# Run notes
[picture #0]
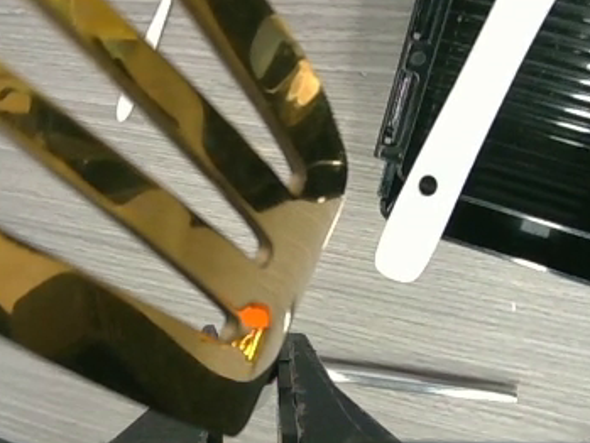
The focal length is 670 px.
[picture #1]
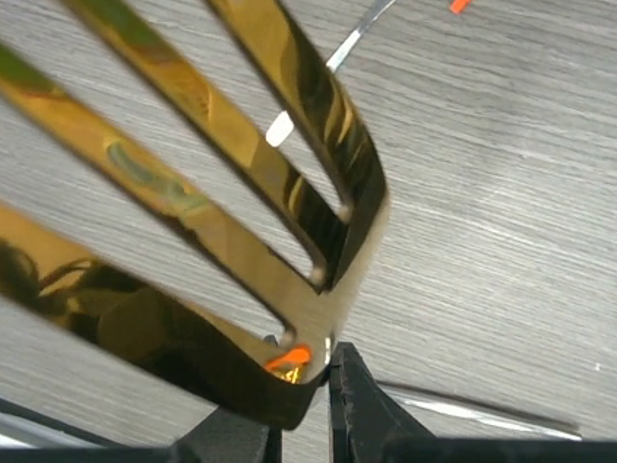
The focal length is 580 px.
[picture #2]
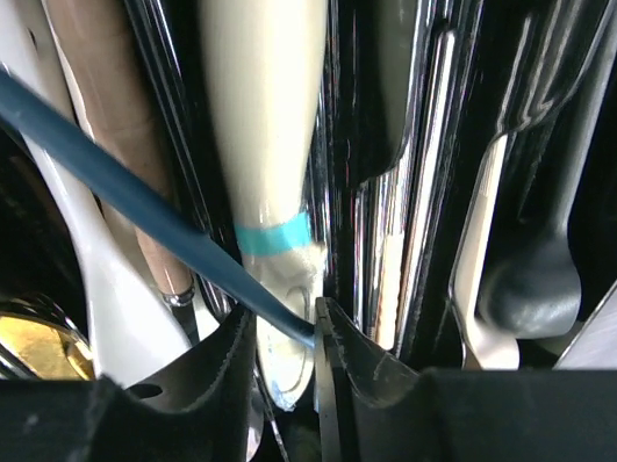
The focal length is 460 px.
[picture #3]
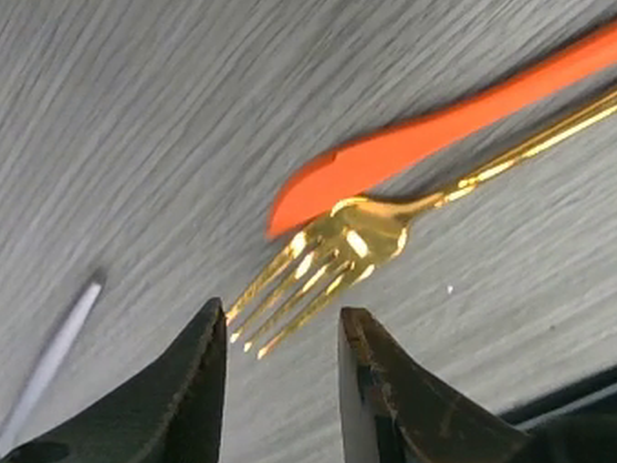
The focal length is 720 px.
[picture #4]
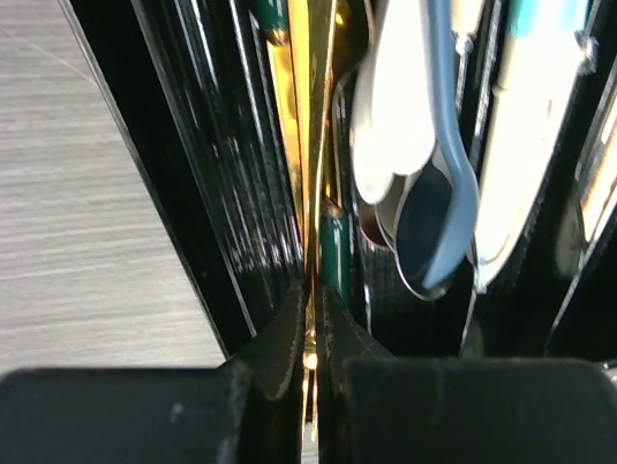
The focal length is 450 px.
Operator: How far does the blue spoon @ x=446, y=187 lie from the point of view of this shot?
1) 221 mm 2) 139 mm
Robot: 2
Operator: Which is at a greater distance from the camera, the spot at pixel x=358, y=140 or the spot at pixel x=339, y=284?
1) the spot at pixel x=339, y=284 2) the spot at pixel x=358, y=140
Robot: 1
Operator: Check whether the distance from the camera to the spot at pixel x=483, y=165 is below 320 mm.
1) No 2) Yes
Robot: 2
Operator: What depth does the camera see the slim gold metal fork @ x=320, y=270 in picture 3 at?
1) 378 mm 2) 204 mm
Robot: 2
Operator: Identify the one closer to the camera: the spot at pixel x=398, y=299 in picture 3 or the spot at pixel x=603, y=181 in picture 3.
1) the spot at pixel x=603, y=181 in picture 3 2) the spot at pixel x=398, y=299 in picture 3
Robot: 1
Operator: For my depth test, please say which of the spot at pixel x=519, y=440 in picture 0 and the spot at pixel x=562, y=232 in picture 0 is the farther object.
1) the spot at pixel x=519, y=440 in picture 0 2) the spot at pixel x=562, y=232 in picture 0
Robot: 1
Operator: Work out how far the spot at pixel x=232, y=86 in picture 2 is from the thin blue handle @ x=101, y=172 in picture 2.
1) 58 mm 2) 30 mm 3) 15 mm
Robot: 2
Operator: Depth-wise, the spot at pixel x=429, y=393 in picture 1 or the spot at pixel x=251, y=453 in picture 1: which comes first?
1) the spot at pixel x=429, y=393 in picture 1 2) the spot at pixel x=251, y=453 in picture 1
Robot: 2
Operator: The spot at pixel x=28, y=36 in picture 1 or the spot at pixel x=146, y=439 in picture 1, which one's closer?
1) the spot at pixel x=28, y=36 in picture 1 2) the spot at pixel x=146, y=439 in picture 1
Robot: 1
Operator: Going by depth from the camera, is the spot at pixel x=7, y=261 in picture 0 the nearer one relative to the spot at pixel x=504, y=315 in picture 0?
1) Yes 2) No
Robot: 1
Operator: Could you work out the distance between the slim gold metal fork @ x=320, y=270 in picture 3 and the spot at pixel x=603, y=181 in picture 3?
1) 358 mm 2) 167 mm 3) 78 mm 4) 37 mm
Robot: 3
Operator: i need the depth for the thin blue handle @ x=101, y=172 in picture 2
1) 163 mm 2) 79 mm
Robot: 2
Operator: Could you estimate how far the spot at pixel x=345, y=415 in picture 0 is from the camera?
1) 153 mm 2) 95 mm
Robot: 2
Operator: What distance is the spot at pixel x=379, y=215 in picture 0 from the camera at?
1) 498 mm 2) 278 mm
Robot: 2
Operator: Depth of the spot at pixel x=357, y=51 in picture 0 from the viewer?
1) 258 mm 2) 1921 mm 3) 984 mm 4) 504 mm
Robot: 1
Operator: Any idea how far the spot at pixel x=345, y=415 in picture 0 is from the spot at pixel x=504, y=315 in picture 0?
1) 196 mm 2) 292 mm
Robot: 1
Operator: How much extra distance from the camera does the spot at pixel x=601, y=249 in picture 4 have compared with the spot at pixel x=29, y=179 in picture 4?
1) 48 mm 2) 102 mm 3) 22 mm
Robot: 1
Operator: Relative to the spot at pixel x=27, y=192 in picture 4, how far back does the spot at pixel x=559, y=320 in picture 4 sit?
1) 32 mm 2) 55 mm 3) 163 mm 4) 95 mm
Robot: 2
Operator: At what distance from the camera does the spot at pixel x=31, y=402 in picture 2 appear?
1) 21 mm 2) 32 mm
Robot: 2
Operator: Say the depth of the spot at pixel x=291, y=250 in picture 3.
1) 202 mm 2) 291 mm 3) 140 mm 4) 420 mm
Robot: 1
